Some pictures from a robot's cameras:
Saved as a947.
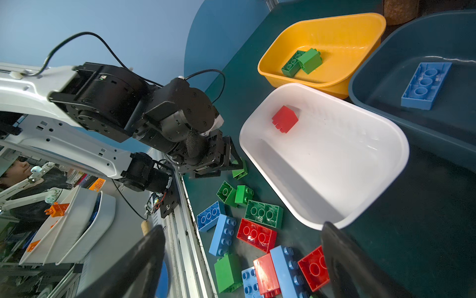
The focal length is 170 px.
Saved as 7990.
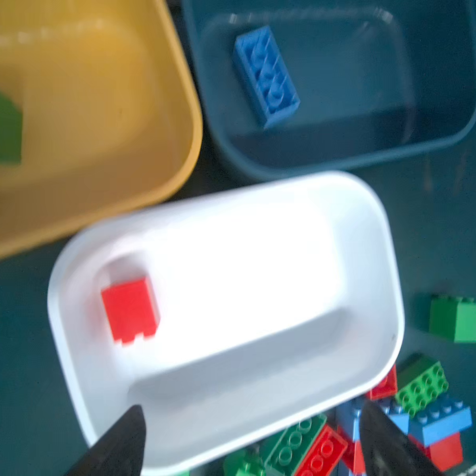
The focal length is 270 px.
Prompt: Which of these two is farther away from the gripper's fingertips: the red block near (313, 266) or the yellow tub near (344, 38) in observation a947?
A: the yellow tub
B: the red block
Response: A: the yellow tub

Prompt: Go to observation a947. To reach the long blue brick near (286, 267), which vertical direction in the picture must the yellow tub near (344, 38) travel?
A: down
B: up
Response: A: down

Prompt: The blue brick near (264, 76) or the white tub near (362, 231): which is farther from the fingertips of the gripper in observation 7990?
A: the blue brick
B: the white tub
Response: A: the blue brick

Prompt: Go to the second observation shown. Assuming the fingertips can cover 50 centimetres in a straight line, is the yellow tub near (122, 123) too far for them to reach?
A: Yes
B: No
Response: B: No

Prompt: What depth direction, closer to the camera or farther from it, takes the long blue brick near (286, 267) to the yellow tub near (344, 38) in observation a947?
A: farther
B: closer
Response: A: farther

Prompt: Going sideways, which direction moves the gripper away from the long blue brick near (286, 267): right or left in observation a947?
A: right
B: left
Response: B: left

